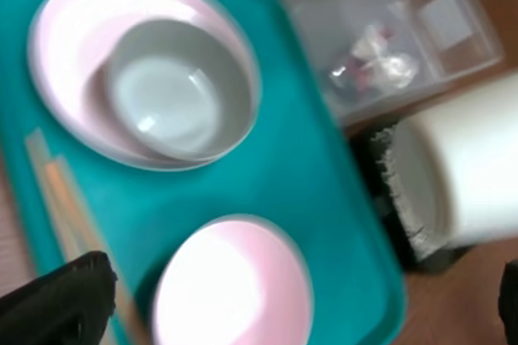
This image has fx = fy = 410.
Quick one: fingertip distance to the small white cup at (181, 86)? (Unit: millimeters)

296 millimetres

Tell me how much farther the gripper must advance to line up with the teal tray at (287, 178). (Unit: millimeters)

271 millimetres

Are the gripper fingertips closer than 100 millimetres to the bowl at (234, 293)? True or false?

false

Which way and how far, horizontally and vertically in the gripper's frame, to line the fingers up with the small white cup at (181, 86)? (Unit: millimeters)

113 millimetres left, 50 millimetres down

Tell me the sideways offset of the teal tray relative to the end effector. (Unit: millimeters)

22 millimetres left

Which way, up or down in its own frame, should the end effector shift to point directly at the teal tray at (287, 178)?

down

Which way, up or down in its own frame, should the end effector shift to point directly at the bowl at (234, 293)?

down

